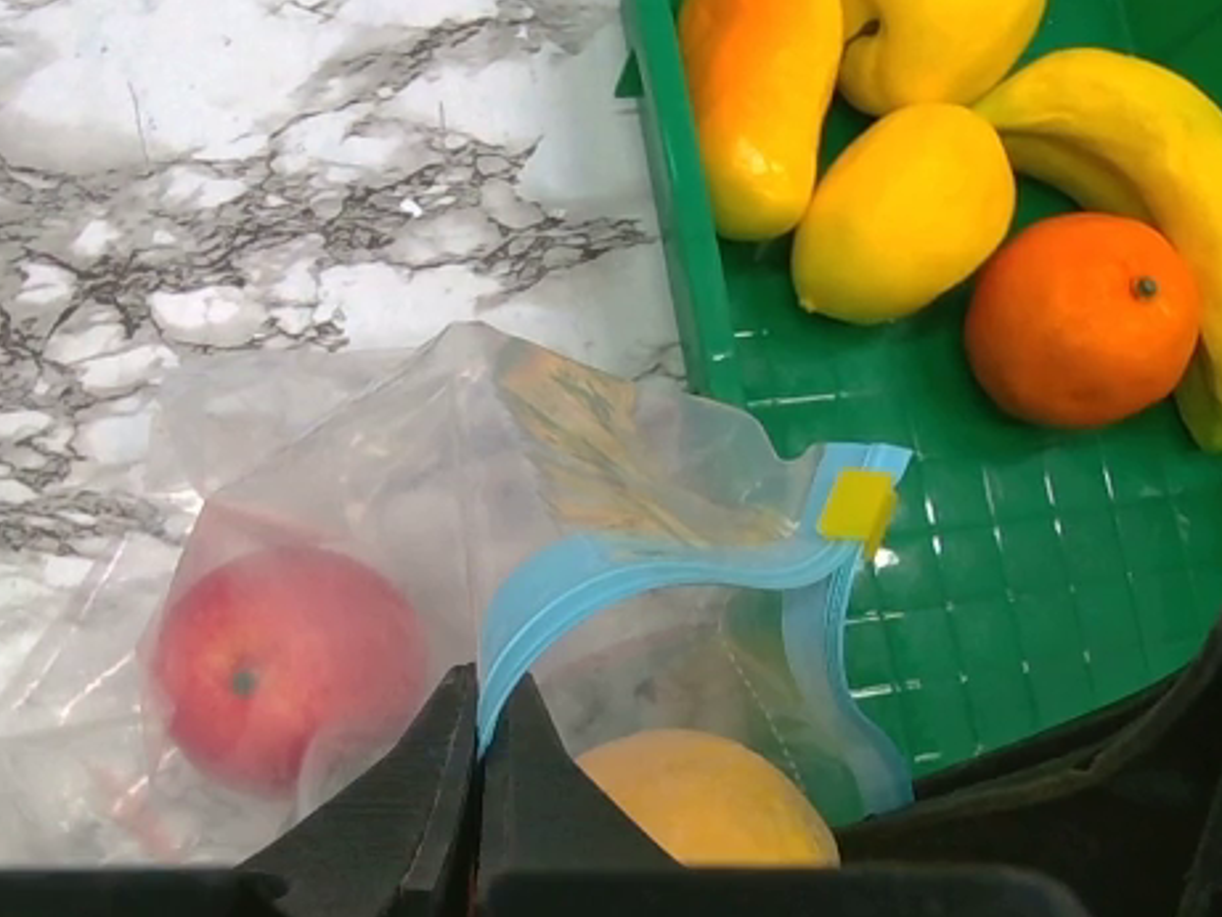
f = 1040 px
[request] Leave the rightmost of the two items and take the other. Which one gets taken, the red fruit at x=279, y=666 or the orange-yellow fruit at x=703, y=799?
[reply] The red fruit
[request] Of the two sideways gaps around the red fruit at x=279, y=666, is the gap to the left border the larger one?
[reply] No
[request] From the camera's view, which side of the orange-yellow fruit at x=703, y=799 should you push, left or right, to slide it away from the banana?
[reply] Right
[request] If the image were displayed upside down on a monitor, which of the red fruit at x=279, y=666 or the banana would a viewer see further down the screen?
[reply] The banana
